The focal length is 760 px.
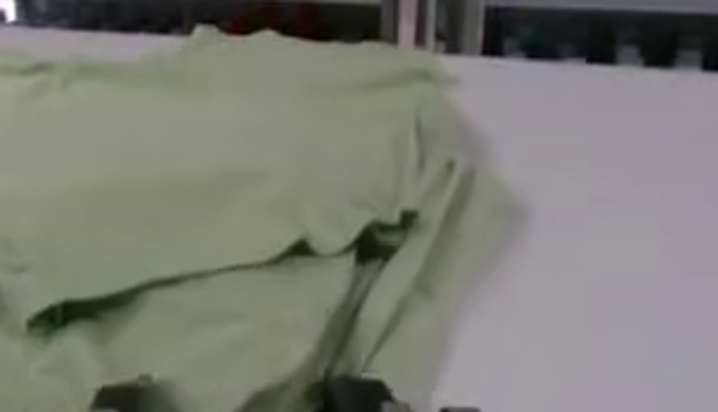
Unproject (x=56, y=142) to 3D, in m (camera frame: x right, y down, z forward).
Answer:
(-0.164, -0.035, 0.393)

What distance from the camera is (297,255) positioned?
297 millimetres

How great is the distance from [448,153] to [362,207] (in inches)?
2.41

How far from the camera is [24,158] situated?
37.4cm

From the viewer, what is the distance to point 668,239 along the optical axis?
320 mm

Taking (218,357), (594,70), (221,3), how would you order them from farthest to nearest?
1. (221,3)
2. (594,70)
3. (218,357)

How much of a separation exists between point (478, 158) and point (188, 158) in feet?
0.463

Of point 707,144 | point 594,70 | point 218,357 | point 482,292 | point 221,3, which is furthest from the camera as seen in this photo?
point 221,3

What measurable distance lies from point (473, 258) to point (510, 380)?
0.222 ft

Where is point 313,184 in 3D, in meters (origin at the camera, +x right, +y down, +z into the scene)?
(-0.022, -0.010, 0.347)

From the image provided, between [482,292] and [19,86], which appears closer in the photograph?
[482,292]

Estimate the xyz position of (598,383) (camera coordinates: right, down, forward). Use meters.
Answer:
(0.072, 0.055, 0.248)

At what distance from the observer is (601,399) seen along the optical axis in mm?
242

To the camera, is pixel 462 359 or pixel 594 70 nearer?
pixel 462 359

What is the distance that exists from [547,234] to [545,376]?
86 millimetres

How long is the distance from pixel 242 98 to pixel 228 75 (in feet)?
0.129

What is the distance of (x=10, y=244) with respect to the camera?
295 mm

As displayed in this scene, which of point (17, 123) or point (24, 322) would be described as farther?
point (17, 123)

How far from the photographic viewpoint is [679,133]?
1.339ft

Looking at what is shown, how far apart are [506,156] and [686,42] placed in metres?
0.837

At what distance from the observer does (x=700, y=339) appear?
268 millimetres

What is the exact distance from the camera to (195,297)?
0.883ft

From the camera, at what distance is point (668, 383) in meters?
0.249
